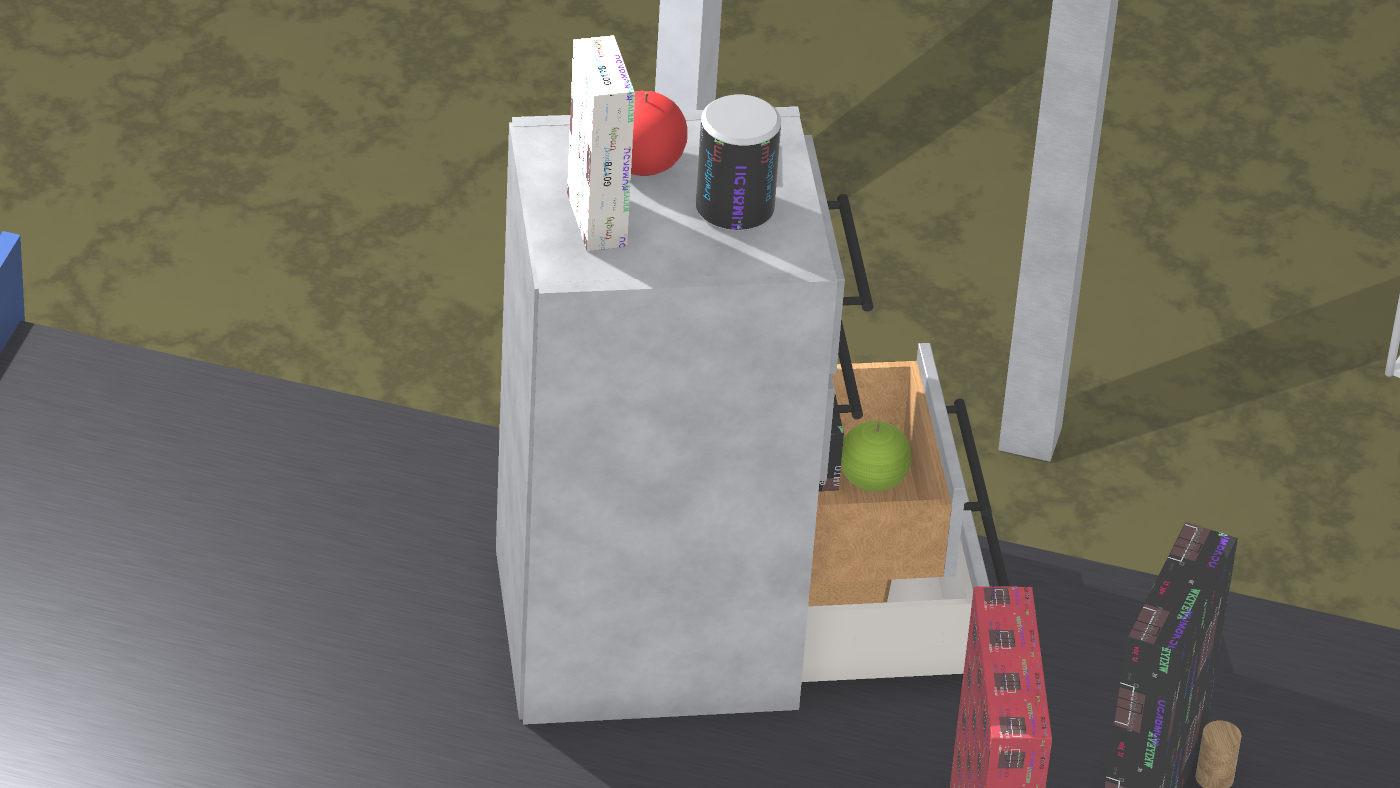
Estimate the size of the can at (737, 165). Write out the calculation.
True span ≈ 12.7 cm
Endpoints: (732, 230), (743, 95)
Span in pixels = √((743 - 732)² + (230 - 95)²) = 135 px
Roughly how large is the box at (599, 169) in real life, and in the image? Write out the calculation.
True span ≈ 20.2 cm
Endpoints: (596, 249), (605, 36)
Span in pixels = √((605 - 596)² + (249 - 36)²) = 213 px
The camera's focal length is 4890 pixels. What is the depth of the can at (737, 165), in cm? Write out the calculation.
Distance = focal length × true span / span in pixels = 4890 × 12.7 / 135 = 460.0 cm
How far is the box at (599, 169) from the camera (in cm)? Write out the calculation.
Distance = focal length × true span / span in pixels = 4890 × 20.2 / 213 = 463.7 cm
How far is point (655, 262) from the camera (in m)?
4.520
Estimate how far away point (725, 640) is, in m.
4.802
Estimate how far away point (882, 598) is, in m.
4.898
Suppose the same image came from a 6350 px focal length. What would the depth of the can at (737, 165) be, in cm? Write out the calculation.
Distance = focal length × true span / span in pixels = 6350 × 12.7 / 135 = 597.4 cm
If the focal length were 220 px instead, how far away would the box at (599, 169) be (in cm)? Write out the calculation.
Distance = focal length × true span / span in pixels = 220 × 20.2 / 213 = 20.9 cm
